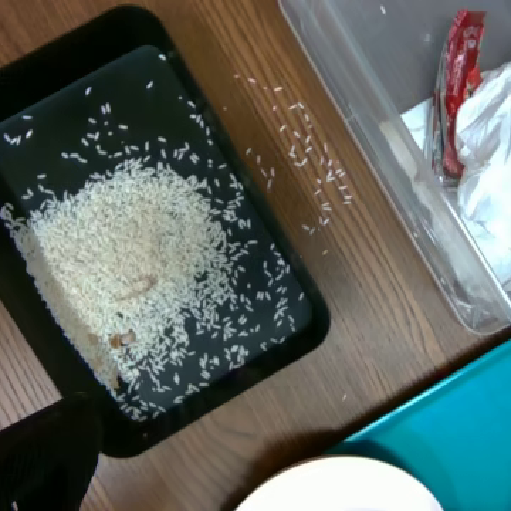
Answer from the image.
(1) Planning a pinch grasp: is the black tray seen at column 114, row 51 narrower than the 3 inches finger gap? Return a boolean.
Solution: False
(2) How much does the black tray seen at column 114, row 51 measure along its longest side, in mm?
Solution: 275 millimetres
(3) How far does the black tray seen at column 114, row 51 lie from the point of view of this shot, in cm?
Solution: 33.8 centimetres
